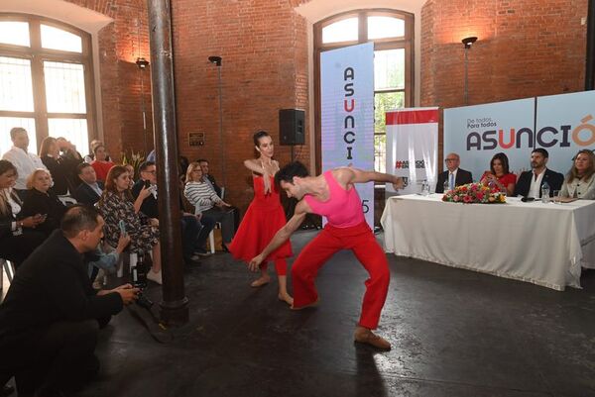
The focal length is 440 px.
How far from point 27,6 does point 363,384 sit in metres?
8.46

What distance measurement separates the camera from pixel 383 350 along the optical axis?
294 cm

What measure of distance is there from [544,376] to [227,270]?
3.31m

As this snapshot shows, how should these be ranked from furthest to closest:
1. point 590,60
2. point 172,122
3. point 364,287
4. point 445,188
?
1. point 590,60
2. point 445,188
3. point 364,287
4. point 172,122

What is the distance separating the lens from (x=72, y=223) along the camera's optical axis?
242 centimetres

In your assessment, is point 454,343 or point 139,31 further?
point 139,31

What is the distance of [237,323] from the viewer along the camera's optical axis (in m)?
3.47

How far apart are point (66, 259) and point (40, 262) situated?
126 millimetres

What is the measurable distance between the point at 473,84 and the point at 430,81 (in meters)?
0.68

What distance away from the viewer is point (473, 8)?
7.07 metres

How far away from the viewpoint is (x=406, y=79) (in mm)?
7957

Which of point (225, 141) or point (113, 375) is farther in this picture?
point (225, 141)

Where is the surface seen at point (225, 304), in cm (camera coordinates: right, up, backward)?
(-64, -94, -390)

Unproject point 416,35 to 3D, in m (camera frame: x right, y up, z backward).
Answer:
(2.07, 2.86, -7.71)

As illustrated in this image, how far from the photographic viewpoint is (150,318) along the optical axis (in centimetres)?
360

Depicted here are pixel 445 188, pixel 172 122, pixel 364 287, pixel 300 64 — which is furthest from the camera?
pixel 300 64

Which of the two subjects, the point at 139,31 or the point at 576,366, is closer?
the point at 576,366

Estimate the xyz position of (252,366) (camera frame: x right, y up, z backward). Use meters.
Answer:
(-0.28, -1.06, -2.77)

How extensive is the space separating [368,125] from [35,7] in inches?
246

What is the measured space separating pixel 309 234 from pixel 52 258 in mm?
4999

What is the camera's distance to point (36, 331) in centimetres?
232

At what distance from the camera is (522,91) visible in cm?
700

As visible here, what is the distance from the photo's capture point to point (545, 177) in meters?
5.22
